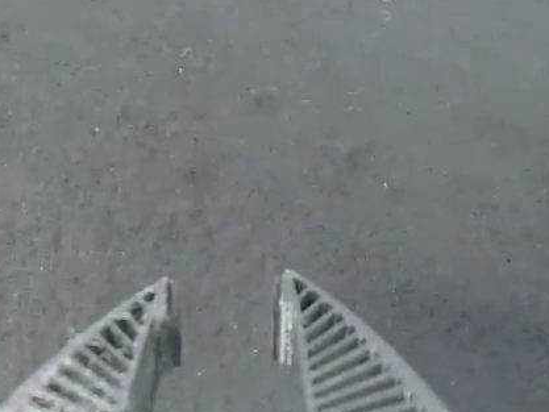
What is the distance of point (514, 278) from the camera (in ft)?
0.714

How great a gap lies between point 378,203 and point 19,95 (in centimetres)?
16.7

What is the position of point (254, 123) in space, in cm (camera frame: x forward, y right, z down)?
(25.5, -0.8, -3.5)

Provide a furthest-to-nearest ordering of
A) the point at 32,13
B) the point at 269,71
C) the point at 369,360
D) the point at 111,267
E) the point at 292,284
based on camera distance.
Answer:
the point at 32,13 → the point at 269,71 → the point at 111,267 → the point at 292,284 → the point at 369,360

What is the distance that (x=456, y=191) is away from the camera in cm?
23.6

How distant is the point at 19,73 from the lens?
0.273m

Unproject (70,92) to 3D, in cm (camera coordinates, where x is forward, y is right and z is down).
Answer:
(26.6, -9.2, -5.1)

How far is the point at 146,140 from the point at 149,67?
41 millimetres

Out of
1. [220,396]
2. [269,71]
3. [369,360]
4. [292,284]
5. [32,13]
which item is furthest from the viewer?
[32,13]

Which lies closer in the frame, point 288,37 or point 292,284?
point 292,284

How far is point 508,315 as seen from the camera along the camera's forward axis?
21.1cm

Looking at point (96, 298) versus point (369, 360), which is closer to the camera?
point (369, 360)

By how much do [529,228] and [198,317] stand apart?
0.125m

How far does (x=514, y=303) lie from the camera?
0.213m

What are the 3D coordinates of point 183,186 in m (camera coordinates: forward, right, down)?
(0.240, -0.037, -0.008)

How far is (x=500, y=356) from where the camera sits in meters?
0.204

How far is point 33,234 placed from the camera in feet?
0.756

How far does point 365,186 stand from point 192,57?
102mm

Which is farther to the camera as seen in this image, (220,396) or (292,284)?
(220,396)

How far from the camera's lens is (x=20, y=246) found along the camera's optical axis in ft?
0.747

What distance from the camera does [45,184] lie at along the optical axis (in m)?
0.242

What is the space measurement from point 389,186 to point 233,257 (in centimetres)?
6.7

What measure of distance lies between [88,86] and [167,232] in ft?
0.284
